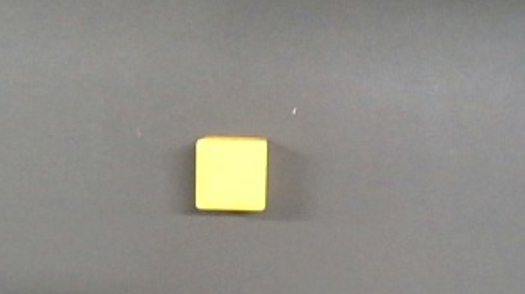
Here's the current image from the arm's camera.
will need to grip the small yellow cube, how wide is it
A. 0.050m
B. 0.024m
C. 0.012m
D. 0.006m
A
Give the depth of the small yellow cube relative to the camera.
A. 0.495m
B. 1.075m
A
